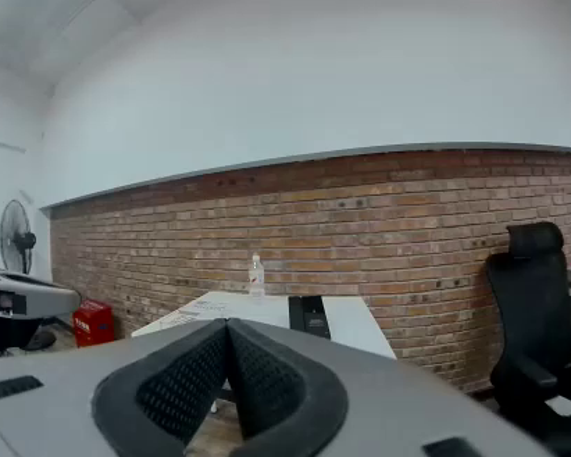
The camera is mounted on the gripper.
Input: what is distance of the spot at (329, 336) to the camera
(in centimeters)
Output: 60.9 cm
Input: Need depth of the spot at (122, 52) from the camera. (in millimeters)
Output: 1152 mm
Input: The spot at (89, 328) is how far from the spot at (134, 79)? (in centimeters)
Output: 198.2 cm
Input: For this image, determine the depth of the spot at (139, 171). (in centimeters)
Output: 109.0 cm
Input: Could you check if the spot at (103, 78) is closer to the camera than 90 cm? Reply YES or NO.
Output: NO
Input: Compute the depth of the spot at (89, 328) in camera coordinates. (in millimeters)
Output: 1032 mm
